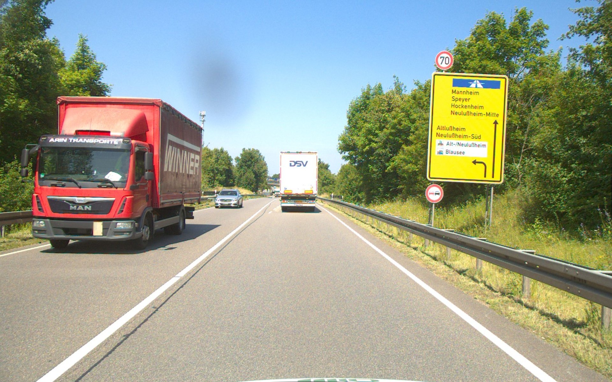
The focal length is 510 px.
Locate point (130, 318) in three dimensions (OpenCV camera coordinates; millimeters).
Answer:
(-2095, 1442, 5957)

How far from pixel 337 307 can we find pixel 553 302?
11.8ft

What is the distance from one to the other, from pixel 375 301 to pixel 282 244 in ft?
24.7

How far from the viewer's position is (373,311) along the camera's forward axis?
21.4 ft

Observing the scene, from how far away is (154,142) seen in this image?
13.7 metres

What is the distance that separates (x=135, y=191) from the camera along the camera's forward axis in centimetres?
1232

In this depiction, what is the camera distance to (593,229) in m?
12.9

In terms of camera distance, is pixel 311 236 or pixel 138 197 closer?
pixel 138 197

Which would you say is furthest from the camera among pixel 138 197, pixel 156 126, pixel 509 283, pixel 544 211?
pixel 544 211

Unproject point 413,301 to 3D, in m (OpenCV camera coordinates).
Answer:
(1.46, 1.54, 7.31)

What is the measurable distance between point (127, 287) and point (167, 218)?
7740 millimetres

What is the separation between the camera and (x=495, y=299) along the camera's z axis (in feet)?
23.4

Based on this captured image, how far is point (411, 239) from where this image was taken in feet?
50.8

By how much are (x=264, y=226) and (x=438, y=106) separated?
8411mm

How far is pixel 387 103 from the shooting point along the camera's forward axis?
45.3 meters

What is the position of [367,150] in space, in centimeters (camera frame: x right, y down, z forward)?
(497, -315, 4543)

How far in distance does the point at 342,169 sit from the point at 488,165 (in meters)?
60.3

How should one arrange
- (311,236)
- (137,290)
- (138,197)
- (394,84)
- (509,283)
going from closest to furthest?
1. (137,290)
2. (509,283)
3. (138,197)
4. (311,236)
5. (394,84)

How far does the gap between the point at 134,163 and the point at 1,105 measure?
10.2 m

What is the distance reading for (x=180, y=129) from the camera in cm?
1542

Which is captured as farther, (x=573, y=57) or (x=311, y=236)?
(x=311, y=236)

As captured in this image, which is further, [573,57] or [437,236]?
[573,57]

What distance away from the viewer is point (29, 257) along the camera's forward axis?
1089cm
